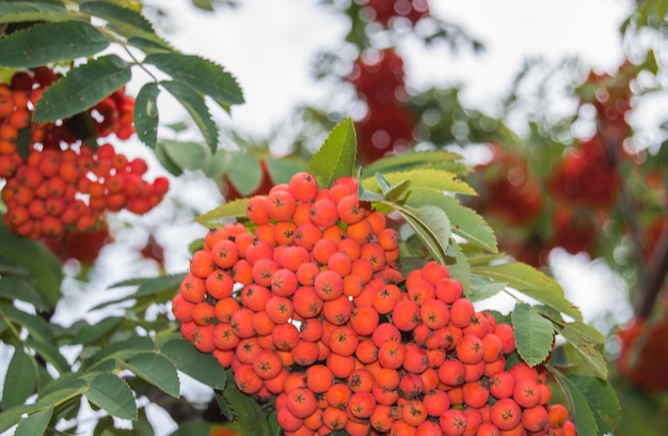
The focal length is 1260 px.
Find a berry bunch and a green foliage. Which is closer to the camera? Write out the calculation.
Berry bunch: pixel (382, 106), depth ≈ 100.2 cm
Green foliage: pixel (82, 88), depth ≈ 48.1 cm
Comparison: 48.1 < 100.2
Closer to the camera: green foliage
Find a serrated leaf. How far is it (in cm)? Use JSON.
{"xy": [427, 181], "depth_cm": 47.6}
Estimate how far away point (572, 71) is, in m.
0.83
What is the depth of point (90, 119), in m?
0.54
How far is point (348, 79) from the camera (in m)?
1.03
